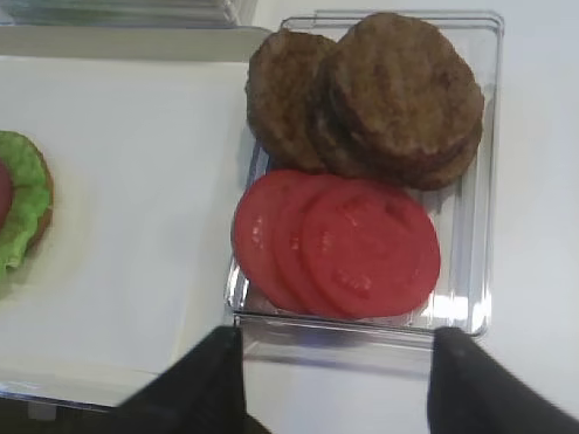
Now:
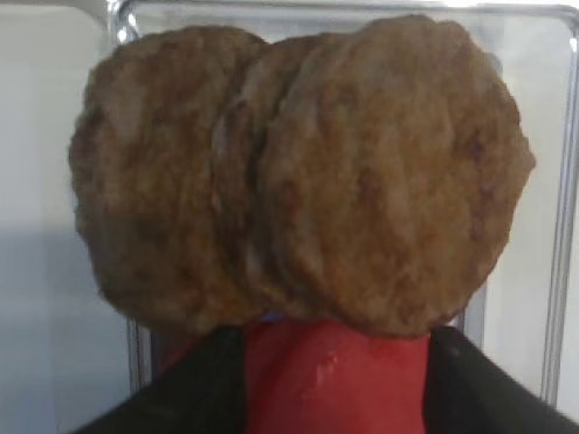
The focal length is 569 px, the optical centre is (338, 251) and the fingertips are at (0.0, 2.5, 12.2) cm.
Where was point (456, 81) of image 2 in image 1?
[431, 45]
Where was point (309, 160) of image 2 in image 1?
[349, 47]
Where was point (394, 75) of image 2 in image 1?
[395, 30]
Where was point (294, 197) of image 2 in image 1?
[340, 58]
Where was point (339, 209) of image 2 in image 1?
[363, 72]
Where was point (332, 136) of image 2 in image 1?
[362, 43]
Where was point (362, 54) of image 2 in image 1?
[378, 16]
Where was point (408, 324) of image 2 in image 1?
[398, 145]
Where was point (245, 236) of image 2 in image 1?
[319, 107]
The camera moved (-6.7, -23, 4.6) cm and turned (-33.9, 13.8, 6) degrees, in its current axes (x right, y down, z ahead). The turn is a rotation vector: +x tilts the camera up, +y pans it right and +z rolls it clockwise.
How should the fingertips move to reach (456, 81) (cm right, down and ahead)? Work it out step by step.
In image 1: (431, 45)
Lens distortion: small
With the camera's turn undone = (431, 45) rotated by (33.9, -13.8, -6) degrees = (242, -529)
Shift in y = -529 − 81 = -610 px
Pixels from centre = -529 − 251 = -780 px
Depth = (focal length × move down − pixels from centre × move ahead) / shift = (569 × (-23) − (-780) × 4.6) / (-610) = (-13087 − (-3588)) / (-610) = -9499 / (-610) = 15.6 cm
Right of the camera = (x − centre x) × depth / focal length = (456 − 338) × 15.6 / 569 = 3.2 cm
Down from the camera = (y − centre y) × depth / focal length = (81 − 251) × 15.6 / 569 = -4.7 cm
Offset = (right, down, depth) − fingertips = (3.2, -4.7, 15.6) − (0.0, 2.5, 12.2) = (3.2, -7.2, 3.4) cm
Would closing now pinch that exact spot? no
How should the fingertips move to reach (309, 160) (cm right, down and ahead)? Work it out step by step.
In image 1: (349, 47)
Lens distortion: small
With the camera's turn undone = (349, 47) rotated by (33.9, -13.8, -6) degrees = (107, -538)
Shift in y = -538 − 160 = -698 px
Pixels from centre = -538 − 251 = -789 px
Depth = (focal length × move down − pixels from centre × move ahead) / shift = (569 × (-23) − (-789) × 4.6) / (-698) = (-13087 − (-3629.4)) / (-698) = -9457.6 / (-698) = 13.5 cm
Right of the camera = (x − centre x) × depth / focal length = (309 − 338) × 13.5 / 569 = -0.7 cm
Down from the camera = (y − centre y) × depth / focal length = (160 − 251) × 13.5 / 569 = -2.2 cm
Offset = (right, down, depth) − fingertips = (-0.7, -2.2, 13.5) − (0.0, 2.5, 12.2) = (-0.7, -4.7, 1.3) cm
Would closing now pinch that exact spot? no
